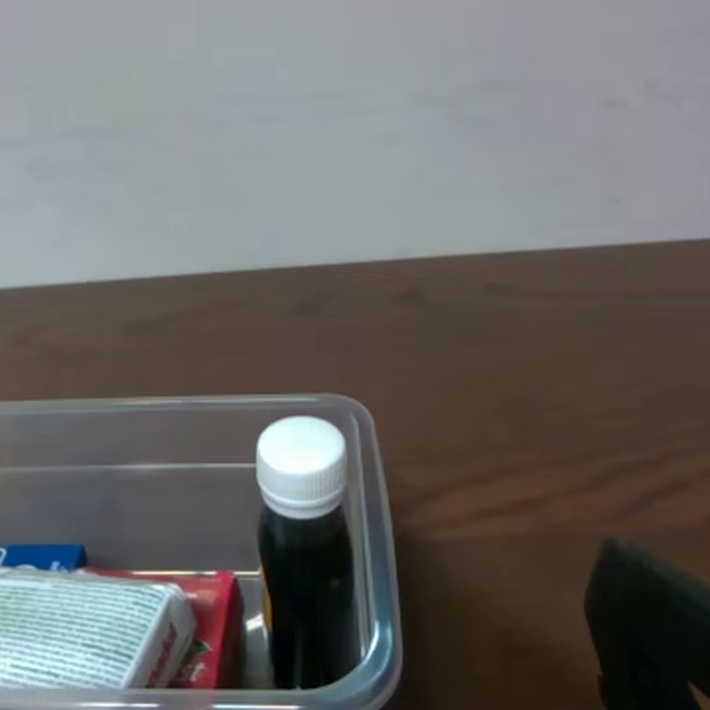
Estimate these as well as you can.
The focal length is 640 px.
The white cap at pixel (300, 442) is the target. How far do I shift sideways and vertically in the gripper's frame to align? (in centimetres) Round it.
Right: 1 cm and down: 4 cm.
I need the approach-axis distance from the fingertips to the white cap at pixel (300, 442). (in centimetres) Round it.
About 10 cm.
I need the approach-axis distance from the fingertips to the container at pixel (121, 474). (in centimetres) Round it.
About 16 cm.
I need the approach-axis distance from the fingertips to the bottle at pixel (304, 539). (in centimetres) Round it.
About 8 cm.
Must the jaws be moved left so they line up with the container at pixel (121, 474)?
Yes.
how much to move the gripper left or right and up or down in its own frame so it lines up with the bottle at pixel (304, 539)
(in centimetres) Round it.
Right: 1 cm and down: 6 cm.
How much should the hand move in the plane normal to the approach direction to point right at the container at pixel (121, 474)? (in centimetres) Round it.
Left: 7 cm and down: 9 cm.
